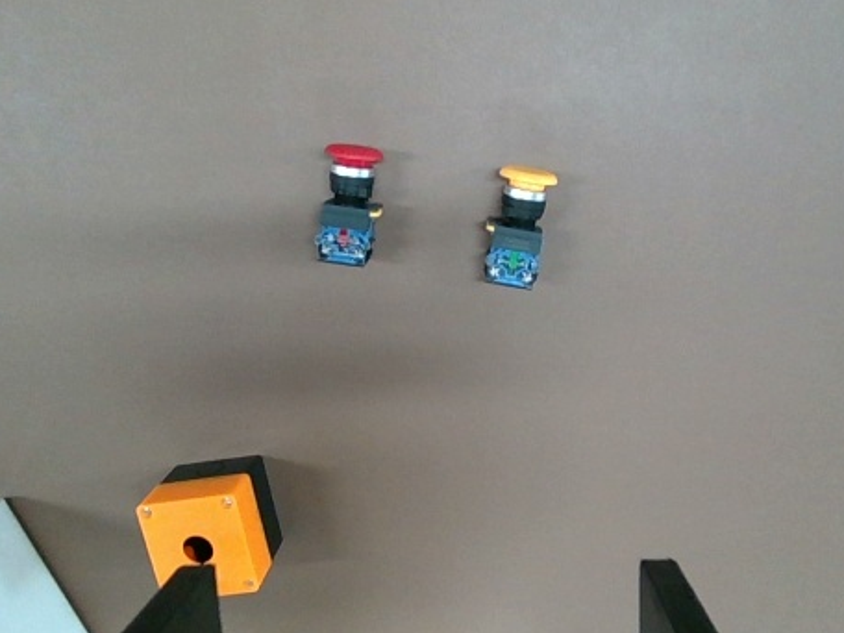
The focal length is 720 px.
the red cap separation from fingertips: 34.7cm
